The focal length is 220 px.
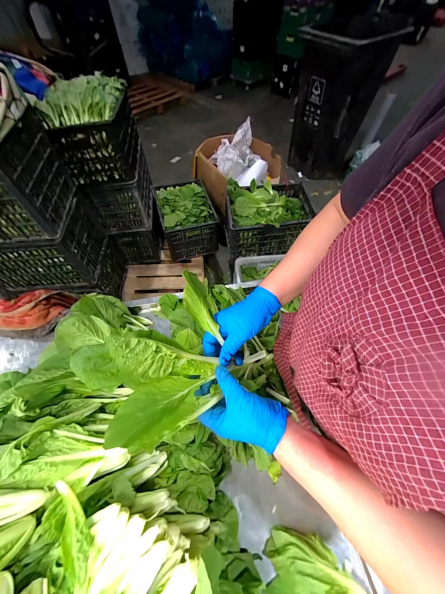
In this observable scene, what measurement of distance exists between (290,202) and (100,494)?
140.3 cm

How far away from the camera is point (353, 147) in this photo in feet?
6.881

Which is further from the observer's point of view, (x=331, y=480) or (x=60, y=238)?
(x=60, y=238)

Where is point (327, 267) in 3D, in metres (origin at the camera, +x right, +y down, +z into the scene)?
(0.122, -0.034, 0.253)

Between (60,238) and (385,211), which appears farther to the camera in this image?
(60,238)

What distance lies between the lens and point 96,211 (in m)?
1.140

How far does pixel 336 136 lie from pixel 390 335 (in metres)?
2.250

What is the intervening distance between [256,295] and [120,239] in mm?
1181

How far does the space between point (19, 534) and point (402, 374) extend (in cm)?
42.4

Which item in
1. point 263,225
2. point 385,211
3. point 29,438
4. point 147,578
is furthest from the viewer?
point 263,225

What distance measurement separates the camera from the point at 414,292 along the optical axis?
0.166m

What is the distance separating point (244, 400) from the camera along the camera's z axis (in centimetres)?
29.6

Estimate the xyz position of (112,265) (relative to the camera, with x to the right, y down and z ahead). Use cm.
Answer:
(-62.7, -17.9, 124.3)

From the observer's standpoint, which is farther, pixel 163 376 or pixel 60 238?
pixel 60 238

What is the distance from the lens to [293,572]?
330mm

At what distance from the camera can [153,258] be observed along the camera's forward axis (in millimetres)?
1482

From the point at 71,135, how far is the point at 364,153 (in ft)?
6.786

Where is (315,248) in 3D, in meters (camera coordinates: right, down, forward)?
(0.153, -0.079, 0.359)

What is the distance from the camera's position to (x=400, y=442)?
16.4cm

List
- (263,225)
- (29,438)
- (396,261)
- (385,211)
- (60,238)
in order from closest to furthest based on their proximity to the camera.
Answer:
(396,261) → (385,211) → (29,438) → (60,238) → (263,225)

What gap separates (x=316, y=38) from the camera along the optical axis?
158.7cm

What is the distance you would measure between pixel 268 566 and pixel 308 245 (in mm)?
510

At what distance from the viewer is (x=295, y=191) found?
4.165ft
